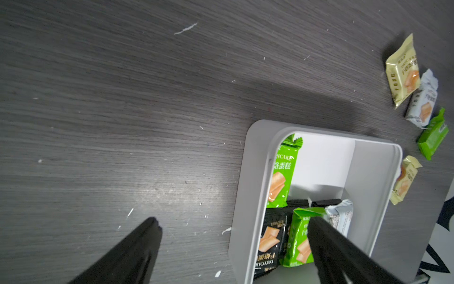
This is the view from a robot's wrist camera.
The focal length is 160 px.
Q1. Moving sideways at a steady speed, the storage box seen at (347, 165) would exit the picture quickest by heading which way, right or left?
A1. right

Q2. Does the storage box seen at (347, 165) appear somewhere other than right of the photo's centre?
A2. no

